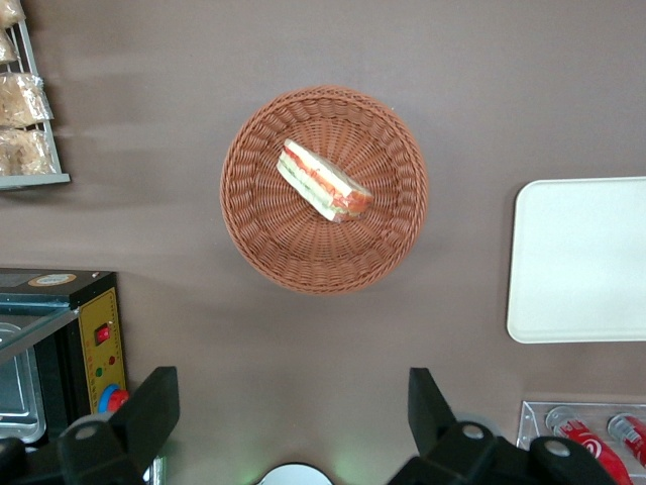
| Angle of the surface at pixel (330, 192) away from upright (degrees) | 51 |
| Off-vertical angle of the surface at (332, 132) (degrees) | 88 |
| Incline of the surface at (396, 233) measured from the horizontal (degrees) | 51 |
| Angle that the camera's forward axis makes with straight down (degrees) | 13 |
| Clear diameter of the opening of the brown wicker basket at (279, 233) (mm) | 275 |
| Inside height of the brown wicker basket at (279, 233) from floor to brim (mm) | 47 |
